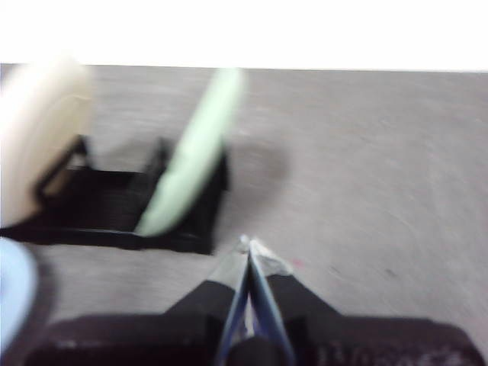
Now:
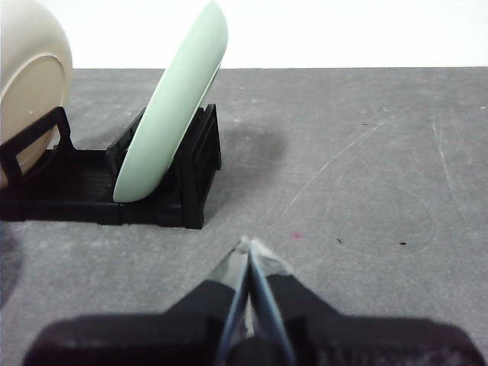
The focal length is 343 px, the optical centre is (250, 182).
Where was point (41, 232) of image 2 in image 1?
[70, 255]
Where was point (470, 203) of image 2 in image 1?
[454, 231]
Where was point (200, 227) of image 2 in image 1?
[209, 252]
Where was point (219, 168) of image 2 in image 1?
[227, 189]
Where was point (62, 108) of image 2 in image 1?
[81, 135]
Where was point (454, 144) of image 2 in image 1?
[446, 164]
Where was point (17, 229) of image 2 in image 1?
[48, 252]
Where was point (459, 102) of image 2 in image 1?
[457, 114]
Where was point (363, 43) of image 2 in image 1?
[367, 45]
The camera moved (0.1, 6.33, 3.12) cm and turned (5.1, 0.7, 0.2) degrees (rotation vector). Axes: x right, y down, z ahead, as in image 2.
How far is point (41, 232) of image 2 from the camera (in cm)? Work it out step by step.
Match in image 1: (70, 255)
Lens distortion: small
With the camera's turn undone = (70, 255) rotated by (-5.1, -0.7, -0.2) degrees = (61, 289)
Shift in y = 289 - 232 = 57 px
Pixels from centre = 289 - 182 = 107 px
Depth = (focal length · move down - pixels from centre · move ahead) / shift = (343 · 6.33 - 107 · 3.12) / 57 = (2171.19 - 333.84) / 57 = 1837.35 / 57 = 32.2 cm
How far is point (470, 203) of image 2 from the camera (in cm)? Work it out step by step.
Match in image 1: (454, 231)
Lens distortion: small
With the camera's turn undone = (454, 231) rotated by (-5.1, -0.7, -0.2) degrees = (452, 261)
Shift in y = 261 - 203 = 58 px
Pixels from centre = 261 - 182 = 79 px
Depth = (focal length · move down - pixels from centre · move ahead) / shift = (343 · 6.33 - 79 · 3.12) / 58 = (2171.19 - 246.48) / 58 = 1924.71 / 58 = 33.2 cm
